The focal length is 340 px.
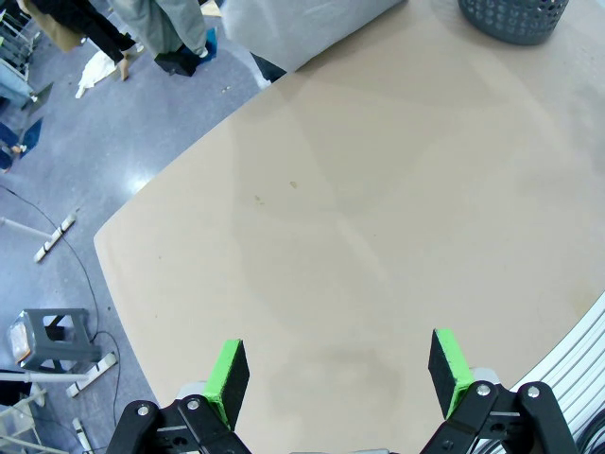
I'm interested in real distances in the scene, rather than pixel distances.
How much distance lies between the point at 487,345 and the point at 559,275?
134mm

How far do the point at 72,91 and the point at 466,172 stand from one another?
10.048 feet

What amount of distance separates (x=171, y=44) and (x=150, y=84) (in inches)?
11.65

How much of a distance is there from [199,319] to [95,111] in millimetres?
2320

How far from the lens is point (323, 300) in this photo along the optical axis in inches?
16.82

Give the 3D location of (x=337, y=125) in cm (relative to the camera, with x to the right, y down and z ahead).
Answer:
(5.3, -15.7, 48.7)

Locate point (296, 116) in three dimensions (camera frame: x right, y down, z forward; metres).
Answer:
(-0.008, -0.177, 0.510)

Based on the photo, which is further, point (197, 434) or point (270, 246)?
point (270, 246)

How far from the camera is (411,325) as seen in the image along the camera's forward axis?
39.0 cm

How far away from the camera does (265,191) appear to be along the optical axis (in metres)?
0.490

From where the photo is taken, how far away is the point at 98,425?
1.444 metres

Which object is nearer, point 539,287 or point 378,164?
point 539,287

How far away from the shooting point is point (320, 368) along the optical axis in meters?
0.405

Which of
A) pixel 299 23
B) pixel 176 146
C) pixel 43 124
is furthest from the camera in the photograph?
pixel 43 124

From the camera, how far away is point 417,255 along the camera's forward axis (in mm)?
410

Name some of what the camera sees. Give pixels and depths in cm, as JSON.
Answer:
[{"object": "grey pants", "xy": [307, 28], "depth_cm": 46.2}]

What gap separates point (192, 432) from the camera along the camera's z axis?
0.261ft

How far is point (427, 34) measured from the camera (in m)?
0.491
